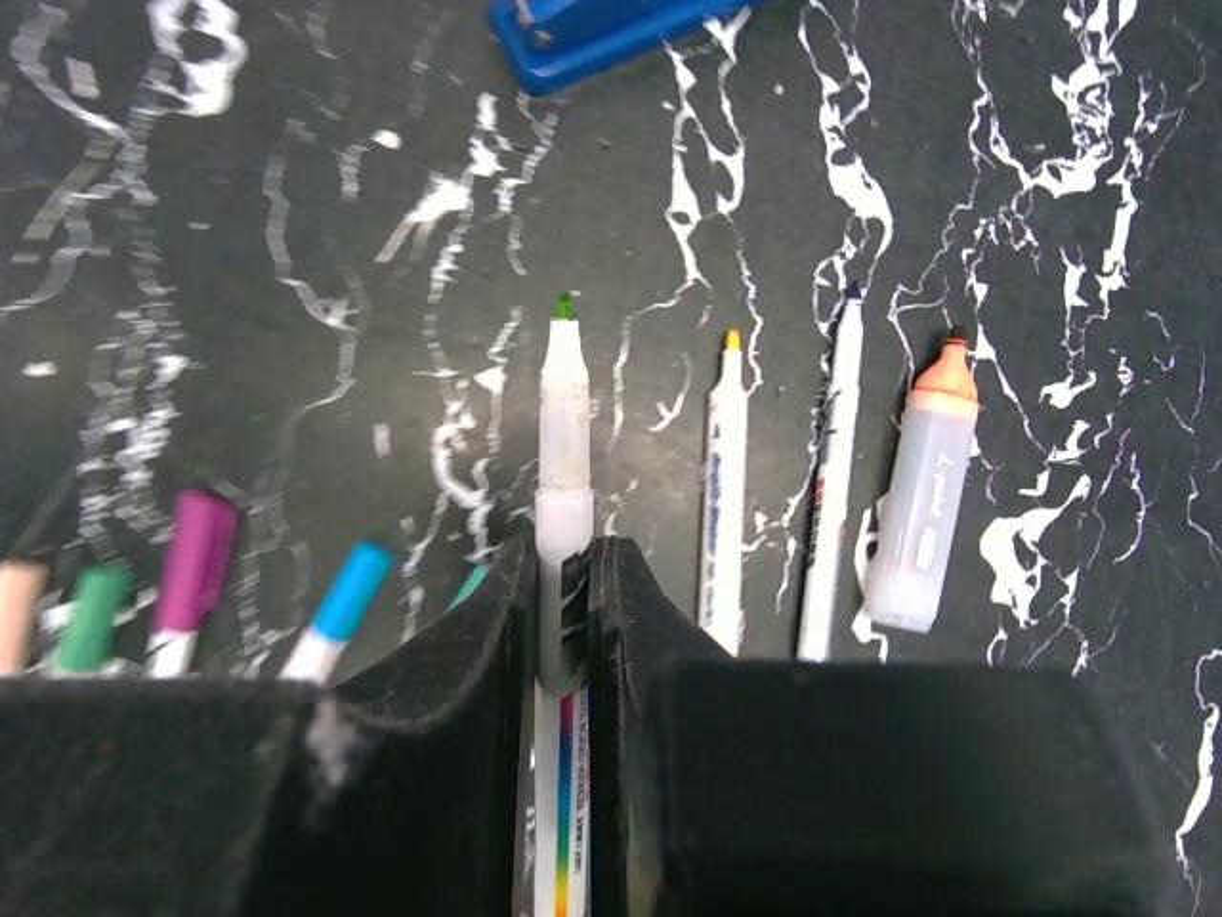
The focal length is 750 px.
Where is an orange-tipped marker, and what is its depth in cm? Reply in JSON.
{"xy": [905, 577], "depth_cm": 24.6}
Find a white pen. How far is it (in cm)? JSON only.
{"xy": [718, 616], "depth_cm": 24.1}
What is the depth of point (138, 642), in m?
0.226
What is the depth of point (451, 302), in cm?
23.9
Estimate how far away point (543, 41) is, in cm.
21.9
